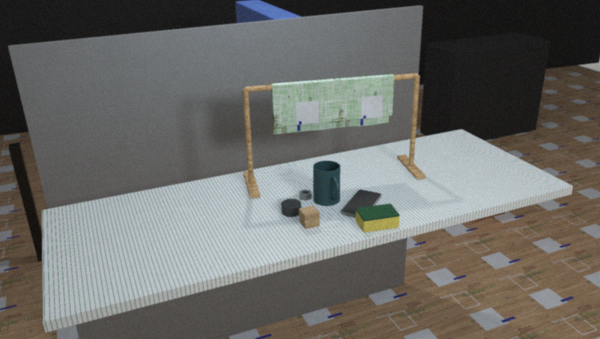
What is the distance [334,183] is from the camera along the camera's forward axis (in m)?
1.471

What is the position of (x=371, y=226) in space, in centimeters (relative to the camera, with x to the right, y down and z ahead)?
(17.6, 14.1, 139.0)

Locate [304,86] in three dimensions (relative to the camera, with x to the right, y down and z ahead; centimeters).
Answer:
(1.2, -22.8, 154.1)

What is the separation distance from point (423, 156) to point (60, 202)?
47.33 inches

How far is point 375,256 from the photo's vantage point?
99.09 inches

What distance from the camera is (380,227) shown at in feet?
4.588

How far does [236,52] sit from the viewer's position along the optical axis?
190.3 centimetres

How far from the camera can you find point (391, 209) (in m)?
1.421

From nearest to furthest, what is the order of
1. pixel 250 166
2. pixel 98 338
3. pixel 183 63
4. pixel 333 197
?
pixel 333 197 → pixel 250 166 → pixel 183 63 → pixel 98 338

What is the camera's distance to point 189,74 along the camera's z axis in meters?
1.869

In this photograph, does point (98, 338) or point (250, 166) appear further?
point (98, 338)

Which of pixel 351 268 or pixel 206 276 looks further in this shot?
pixel 351 268

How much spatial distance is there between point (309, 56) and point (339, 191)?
717 millimetres

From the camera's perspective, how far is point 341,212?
1.476 metres

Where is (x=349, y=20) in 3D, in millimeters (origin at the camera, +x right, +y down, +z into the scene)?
(176, -537, 2020)

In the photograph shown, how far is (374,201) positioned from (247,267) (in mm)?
430

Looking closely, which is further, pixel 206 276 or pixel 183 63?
pixel 183 63

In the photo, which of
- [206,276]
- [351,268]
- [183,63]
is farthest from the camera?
[351,268]

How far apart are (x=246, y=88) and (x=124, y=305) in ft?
2.118

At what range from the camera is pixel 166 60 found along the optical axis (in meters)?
1.820

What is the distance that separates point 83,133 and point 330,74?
0.883m

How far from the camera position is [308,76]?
6.703 feet

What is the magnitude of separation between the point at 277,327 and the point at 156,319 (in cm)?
52.2
